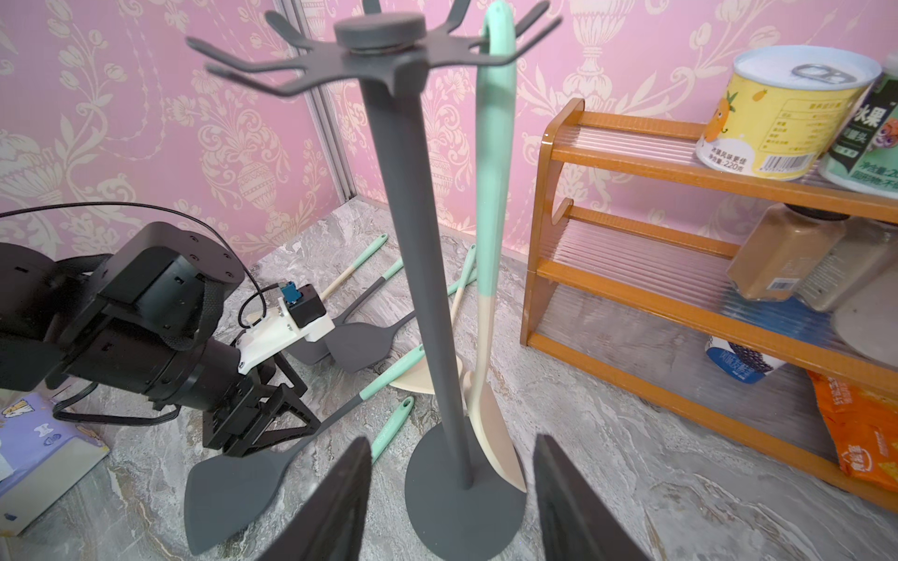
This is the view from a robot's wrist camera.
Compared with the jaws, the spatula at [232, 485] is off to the left.
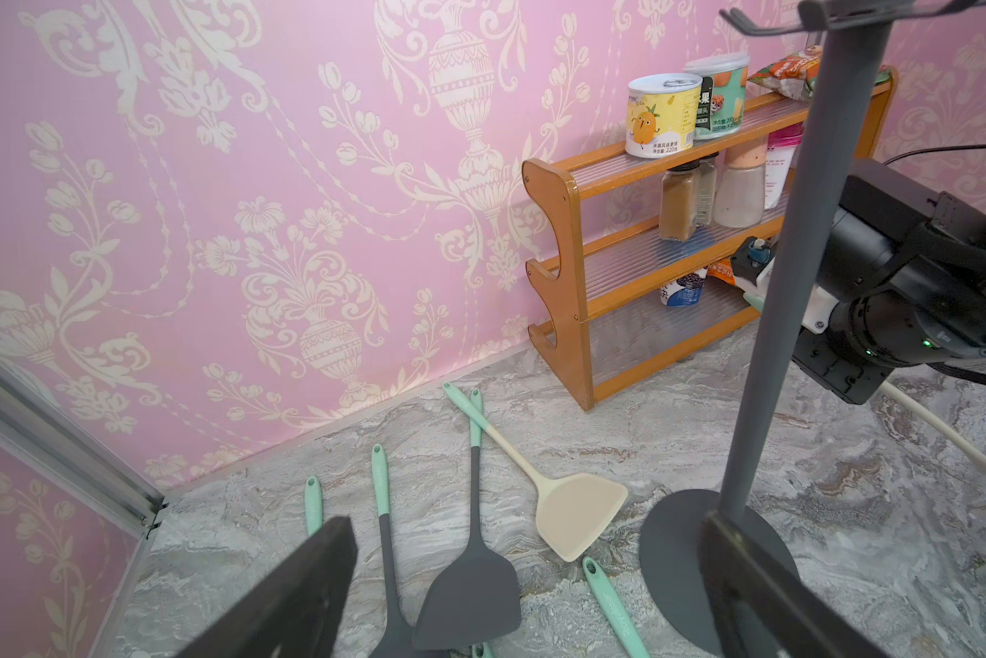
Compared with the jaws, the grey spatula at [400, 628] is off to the left.
